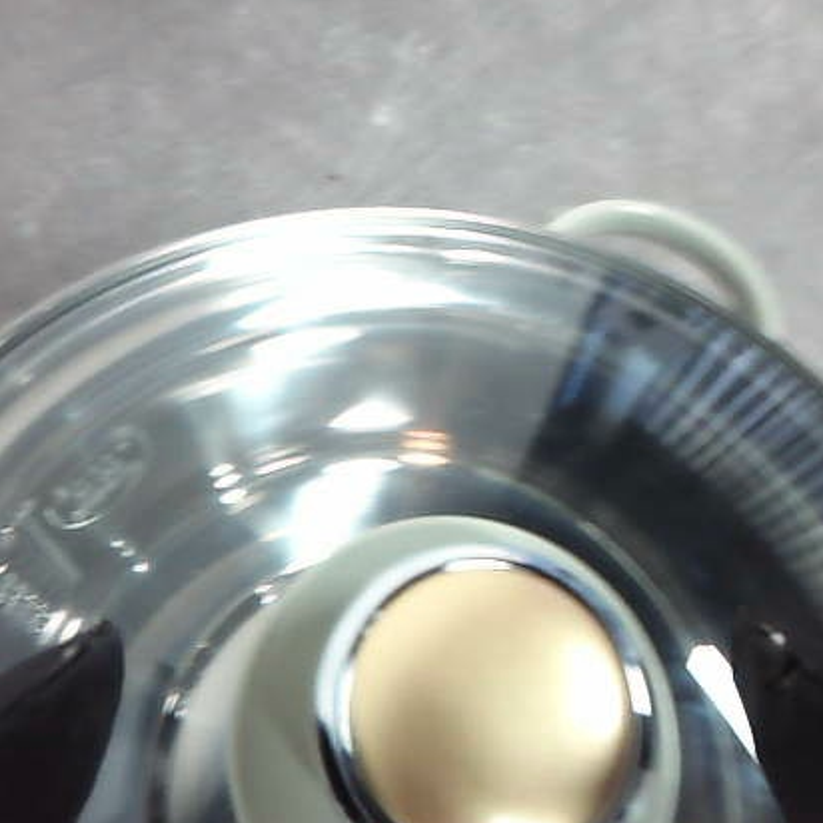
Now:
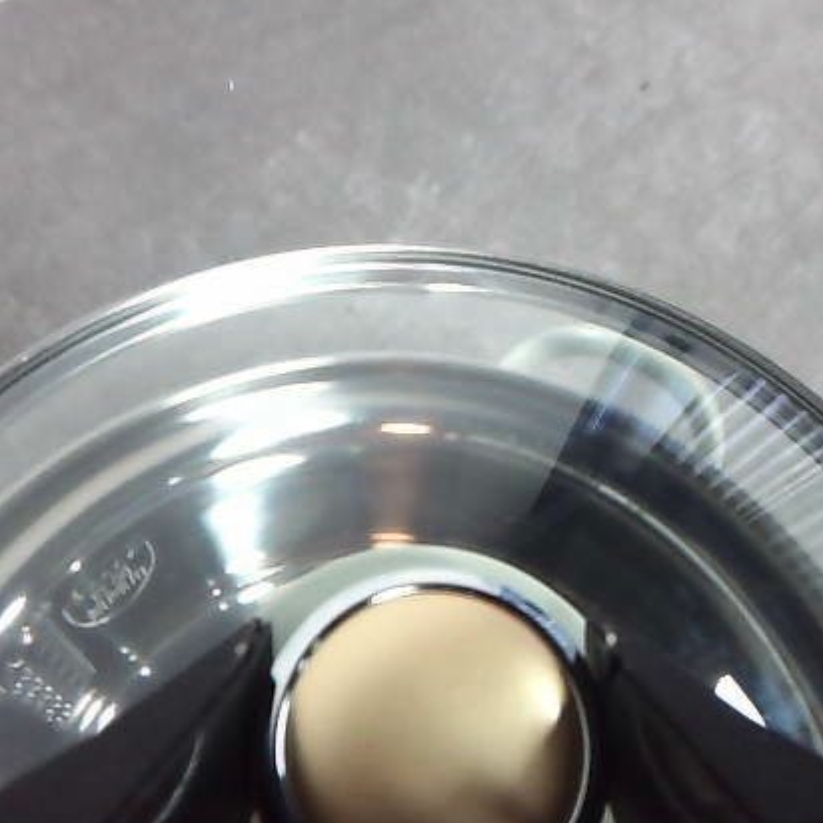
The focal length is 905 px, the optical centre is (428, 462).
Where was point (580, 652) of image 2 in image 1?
moved
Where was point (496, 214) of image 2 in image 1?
[492, 82]
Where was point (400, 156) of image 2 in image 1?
[385, 11]
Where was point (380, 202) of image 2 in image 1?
[363, 63]
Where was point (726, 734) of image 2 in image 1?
on the gripper
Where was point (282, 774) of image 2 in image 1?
moved
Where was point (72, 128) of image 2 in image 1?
out of view
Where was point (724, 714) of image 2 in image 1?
on the gripper
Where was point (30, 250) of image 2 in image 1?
out of view
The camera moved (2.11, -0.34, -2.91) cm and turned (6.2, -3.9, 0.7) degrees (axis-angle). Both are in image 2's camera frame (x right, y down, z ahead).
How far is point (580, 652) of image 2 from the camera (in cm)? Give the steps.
Match in image 1: it moved, so can't triangulate
Estimated depth: about 12.0 cm
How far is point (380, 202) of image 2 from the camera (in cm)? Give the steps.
Match in image 1: (363, 63)
Lens distortion: small
With the camera's turn undone = (363, 63) rotated by (-6.2, 3.9, -0.7) degrees = (422, 176)
Disparity in x = 422 - 380 = 42 px
Pixels from centre = 422 - 428 = -6 px
Depth = (focal length * move right - pixels from centre * move ahead) / disparity = (905 * 2.11 - (-6) * (-2.91)) / 42 = (1909.55 - 17.46) / 42 = 1892.09 / 42 = 45.0 cm
